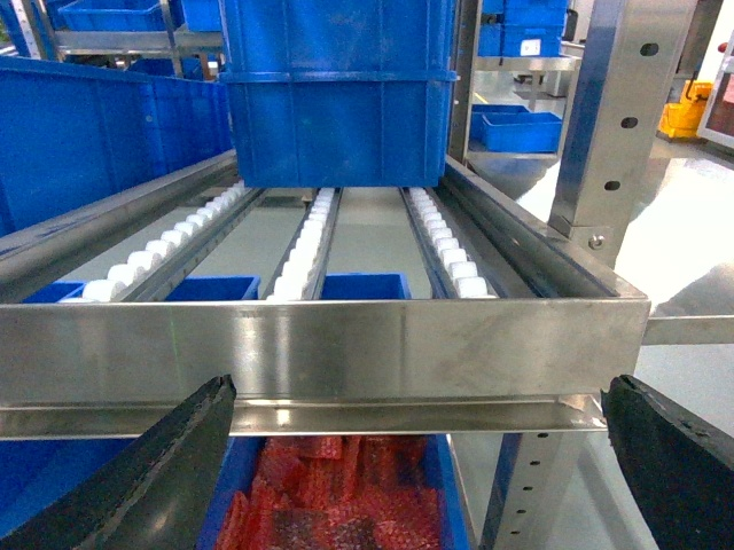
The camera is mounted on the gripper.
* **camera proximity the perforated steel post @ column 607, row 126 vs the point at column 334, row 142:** The perforated steel post @ column 607, row 126.
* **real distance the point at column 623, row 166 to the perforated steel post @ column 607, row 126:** 4 centimeters.
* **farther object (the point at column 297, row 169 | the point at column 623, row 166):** The point at column 297, row 169.
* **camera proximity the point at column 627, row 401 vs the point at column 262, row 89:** The point at column 627, row 401.
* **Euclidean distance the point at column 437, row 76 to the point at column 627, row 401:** 64 centimeters.
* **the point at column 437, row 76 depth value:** 65 centimeters.
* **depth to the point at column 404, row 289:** 125 centimeters.
